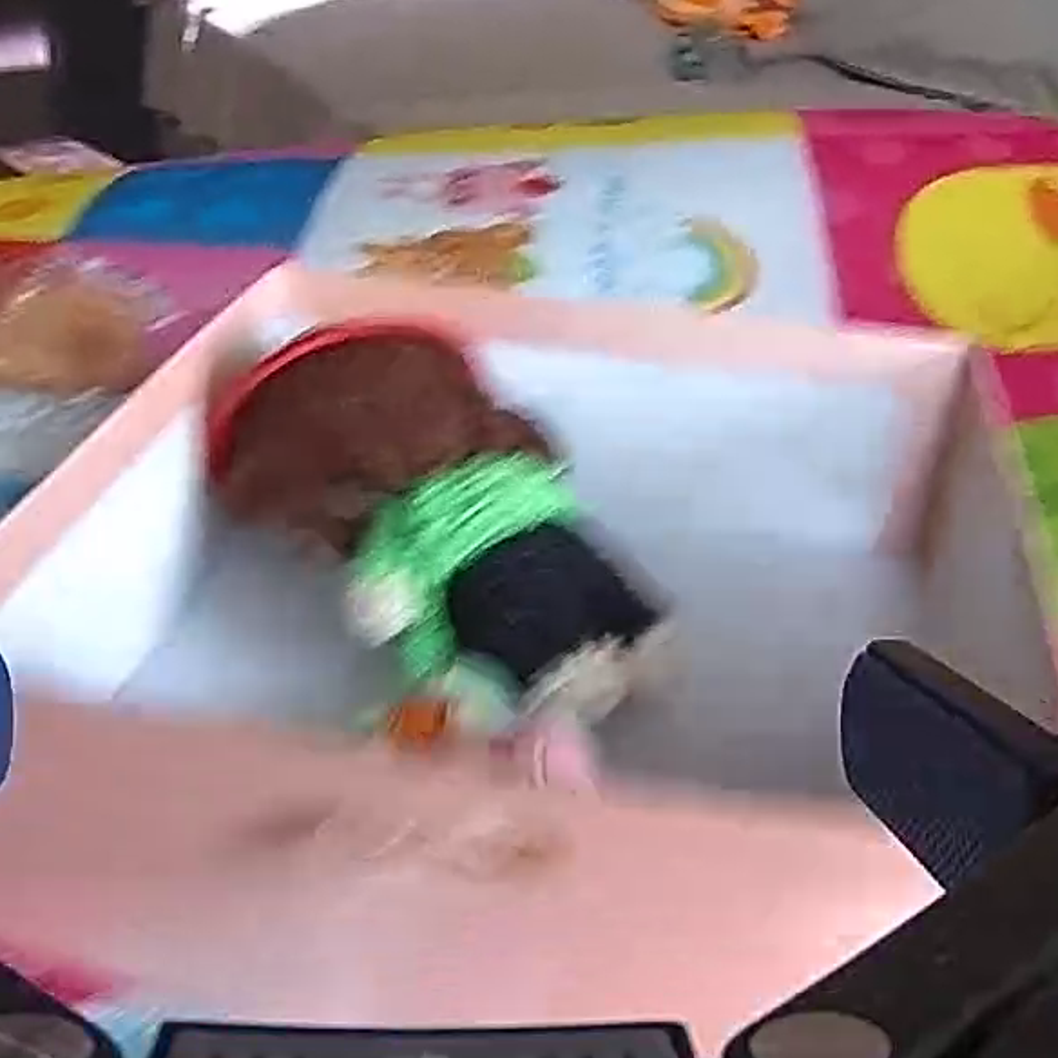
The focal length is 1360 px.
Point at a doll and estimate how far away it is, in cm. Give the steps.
Pixel: (366, 446)
Edge pixels: (271, 354), (619, 701)
Span in the image = sqrt((619 - 271)**2 + (701 - 354)**2) = 491 px
Real span ~ 11.3 cm
Depth = focal length * real span / span in the image = 1360 * 11.3 / 491 = 31.3 cm
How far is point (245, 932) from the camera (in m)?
0.201
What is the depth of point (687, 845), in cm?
17.8
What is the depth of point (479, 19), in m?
1.578
